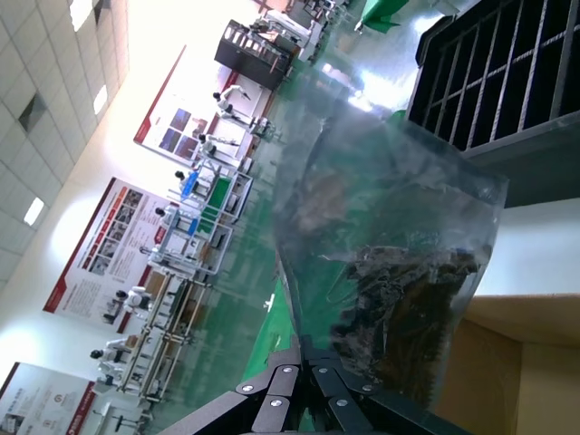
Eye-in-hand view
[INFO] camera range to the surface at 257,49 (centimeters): 707
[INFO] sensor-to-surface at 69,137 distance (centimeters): 602
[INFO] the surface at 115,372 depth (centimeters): 579
